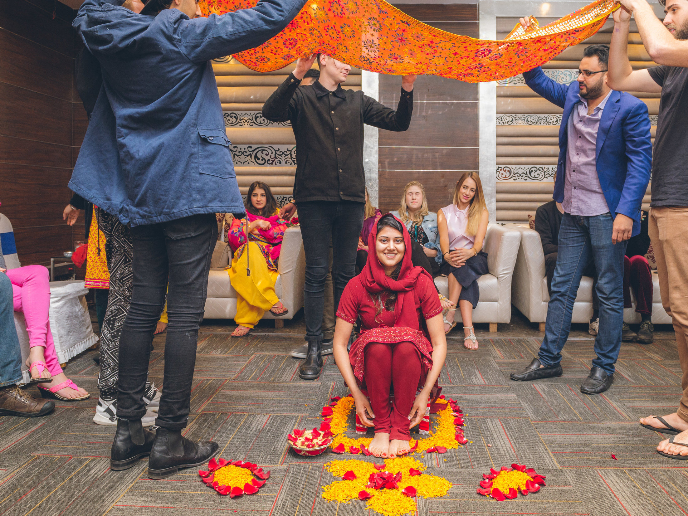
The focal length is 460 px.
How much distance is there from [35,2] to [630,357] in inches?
213

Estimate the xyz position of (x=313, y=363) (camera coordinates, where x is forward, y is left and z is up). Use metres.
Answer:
(2.51, 0.16, -0.57)

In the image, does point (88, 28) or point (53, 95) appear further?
point (53, 95)

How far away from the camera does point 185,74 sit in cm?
141

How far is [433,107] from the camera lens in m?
4.30

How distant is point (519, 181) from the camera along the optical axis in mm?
4334

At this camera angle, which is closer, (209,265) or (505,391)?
(209,265)

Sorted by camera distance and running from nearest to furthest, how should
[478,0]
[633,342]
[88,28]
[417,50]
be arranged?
[88,28]
[417,50]
[633,342]
[478,0]

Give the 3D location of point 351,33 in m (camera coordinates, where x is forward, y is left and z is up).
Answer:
(1.94, -0.03, 0.94)

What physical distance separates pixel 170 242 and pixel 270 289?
1.90 m

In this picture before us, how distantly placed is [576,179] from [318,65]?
5.62 feet

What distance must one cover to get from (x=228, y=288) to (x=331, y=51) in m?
2.01

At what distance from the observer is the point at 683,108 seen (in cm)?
166

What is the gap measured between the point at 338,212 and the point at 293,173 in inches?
77.0

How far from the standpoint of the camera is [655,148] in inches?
71.2

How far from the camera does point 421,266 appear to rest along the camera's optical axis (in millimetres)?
2331

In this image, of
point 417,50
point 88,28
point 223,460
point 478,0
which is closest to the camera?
point 88,28

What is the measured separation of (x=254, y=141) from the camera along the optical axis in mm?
4377

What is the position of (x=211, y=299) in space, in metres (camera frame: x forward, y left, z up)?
(3.54, 1.00, -0.32)

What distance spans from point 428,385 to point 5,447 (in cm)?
160

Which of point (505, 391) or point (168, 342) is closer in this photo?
point (168, 342)

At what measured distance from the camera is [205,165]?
1.47 m

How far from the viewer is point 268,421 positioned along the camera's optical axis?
1.97 metres
